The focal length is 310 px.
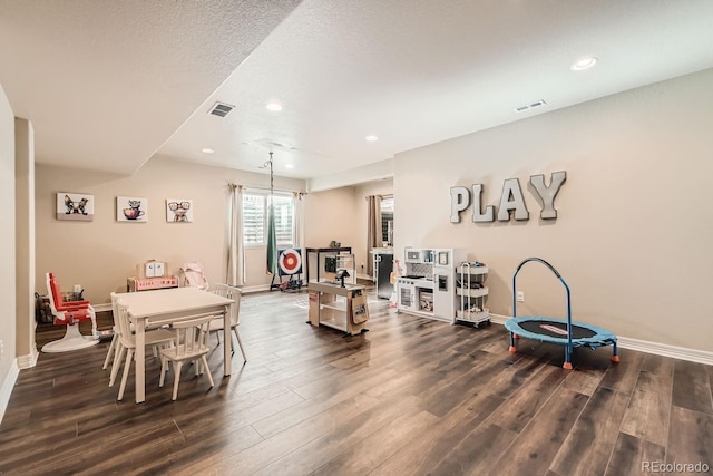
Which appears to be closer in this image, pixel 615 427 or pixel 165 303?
pixel 615 427

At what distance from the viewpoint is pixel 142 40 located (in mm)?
1772

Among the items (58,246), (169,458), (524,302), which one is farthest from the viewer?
(58,246)

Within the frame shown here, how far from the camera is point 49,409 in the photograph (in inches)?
89.3

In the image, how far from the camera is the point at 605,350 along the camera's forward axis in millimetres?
3418

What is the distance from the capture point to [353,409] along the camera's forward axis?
2256 mm

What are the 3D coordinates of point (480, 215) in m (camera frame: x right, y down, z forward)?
(1.84, -0.33, 4.57)

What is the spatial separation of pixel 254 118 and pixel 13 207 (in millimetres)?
2483

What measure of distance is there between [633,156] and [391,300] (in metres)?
3.93

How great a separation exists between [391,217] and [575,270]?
4939mm

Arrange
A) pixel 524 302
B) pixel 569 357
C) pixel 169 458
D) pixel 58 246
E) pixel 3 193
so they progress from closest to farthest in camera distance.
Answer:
pixel 169 458 → pixel 3 193 → pixel 569 357 → pixel 524 302 → pixel 58 246

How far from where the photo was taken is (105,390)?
2559mm

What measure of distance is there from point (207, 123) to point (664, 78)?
518cm

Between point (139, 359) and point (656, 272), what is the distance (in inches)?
194

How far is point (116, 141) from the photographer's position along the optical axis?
3.62 meters

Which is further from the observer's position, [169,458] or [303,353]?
[303,353]

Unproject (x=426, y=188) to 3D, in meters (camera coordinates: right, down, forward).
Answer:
(1.19, -0.84, 5.29)

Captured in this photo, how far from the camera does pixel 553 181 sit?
3.86 meters

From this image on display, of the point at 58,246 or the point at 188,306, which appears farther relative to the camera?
the point at 58,246

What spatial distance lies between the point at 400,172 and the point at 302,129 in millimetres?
2072

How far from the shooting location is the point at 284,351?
3.43 meters

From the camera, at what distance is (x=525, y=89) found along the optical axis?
10.7 ft

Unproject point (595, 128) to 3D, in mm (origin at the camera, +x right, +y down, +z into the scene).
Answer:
(2768, -1265, 3580)
